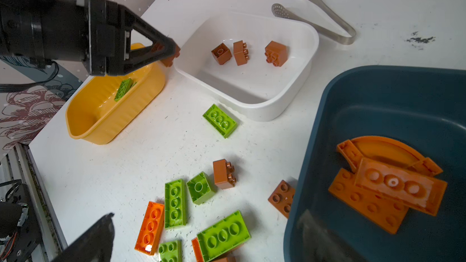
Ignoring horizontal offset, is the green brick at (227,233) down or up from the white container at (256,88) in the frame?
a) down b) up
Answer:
a)
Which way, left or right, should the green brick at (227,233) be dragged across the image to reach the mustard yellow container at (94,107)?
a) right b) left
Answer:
b)
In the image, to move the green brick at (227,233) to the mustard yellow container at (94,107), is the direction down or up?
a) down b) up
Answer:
b)
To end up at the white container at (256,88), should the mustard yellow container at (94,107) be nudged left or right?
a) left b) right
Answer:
b)
